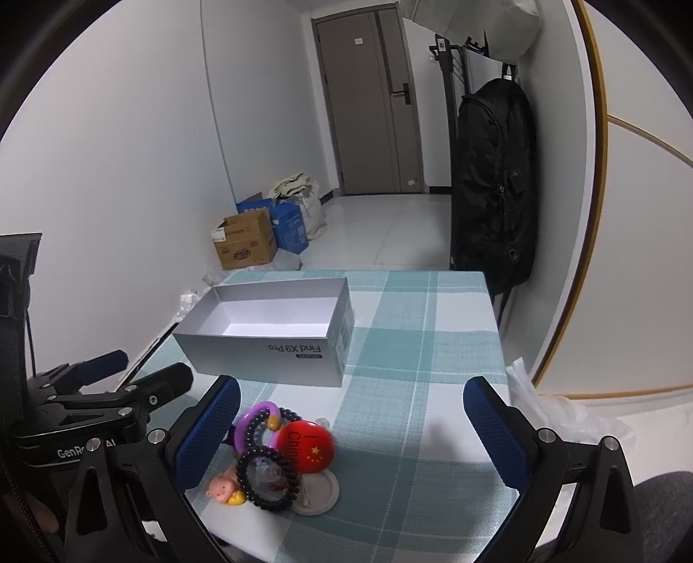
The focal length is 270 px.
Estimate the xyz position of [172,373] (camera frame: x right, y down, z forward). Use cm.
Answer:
(-10.2, 4.1, 12.1)

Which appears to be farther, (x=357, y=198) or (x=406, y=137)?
(x=357, y=198)

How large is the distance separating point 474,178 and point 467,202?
0.053 m

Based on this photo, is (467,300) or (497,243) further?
(497,243)

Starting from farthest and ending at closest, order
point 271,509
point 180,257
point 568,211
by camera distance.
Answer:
1. point 180,257
2. point 568,211
3. point 271,509

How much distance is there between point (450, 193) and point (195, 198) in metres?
2.089

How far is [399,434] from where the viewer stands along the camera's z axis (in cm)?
18.9

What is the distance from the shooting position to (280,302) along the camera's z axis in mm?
311

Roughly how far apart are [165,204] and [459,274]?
1148mm

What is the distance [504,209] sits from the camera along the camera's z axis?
391 millimetres

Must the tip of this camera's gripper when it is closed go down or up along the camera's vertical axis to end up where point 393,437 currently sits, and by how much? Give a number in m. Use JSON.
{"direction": "down", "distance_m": 0.070}

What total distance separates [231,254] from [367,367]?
1.108 metres

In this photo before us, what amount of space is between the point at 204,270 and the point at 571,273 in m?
1.354

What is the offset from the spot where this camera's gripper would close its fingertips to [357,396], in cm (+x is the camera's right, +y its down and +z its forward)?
(0.2, 4.8, 9.8)

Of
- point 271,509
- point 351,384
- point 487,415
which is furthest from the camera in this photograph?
point 351,384

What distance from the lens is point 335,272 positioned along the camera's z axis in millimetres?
431

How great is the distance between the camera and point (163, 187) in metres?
0.847

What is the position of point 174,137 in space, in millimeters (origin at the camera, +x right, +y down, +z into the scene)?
(-797, -727, 824)

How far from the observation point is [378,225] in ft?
5.685

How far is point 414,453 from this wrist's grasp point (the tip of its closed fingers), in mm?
99

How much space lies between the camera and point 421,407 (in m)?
0.206

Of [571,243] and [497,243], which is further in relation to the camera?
[497,243]

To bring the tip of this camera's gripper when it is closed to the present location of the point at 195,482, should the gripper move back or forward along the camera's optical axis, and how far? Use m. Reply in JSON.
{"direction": "back", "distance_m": 0.071}

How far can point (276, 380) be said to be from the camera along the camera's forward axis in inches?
9.73

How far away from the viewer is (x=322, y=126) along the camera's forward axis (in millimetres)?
2131

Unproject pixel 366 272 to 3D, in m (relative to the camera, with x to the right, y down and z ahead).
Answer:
(0.019, -0.043, 0.410)

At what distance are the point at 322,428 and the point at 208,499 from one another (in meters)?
0.121
